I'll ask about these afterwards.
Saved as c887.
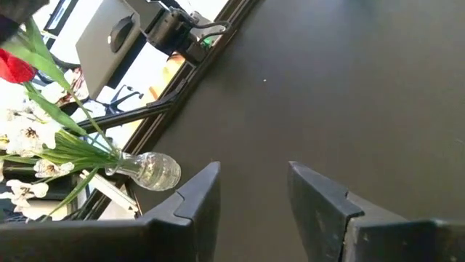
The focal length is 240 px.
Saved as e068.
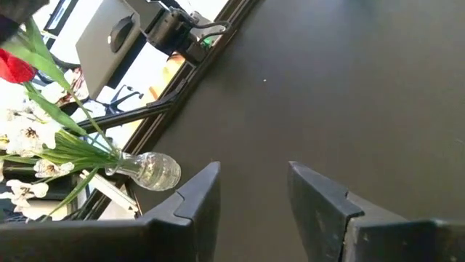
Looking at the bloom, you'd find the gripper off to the right in this shot.
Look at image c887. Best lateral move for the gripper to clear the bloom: right.
